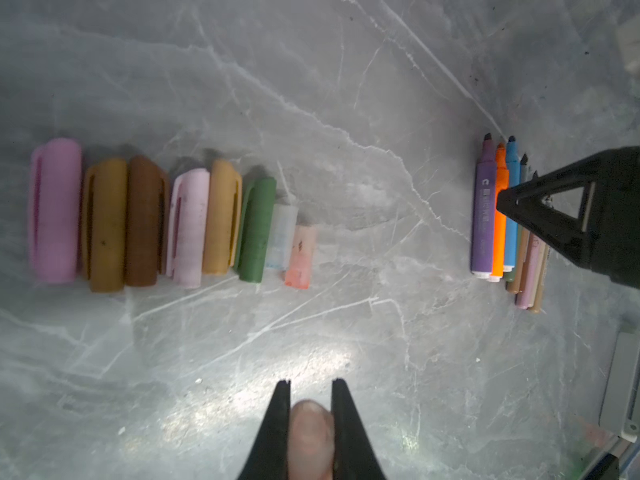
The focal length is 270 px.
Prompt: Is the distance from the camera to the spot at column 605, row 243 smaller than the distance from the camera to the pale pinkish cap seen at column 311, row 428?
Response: no

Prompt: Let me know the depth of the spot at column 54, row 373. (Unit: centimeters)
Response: 12.1 cm

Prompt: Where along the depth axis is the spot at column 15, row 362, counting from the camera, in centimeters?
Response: 11.5 cm

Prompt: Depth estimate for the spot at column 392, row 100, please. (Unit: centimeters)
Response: 20.7 cm

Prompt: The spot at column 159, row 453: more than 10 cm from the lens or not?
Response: yes

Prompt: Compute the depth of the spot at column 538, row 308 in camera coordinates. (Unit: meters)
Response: 0.299 m

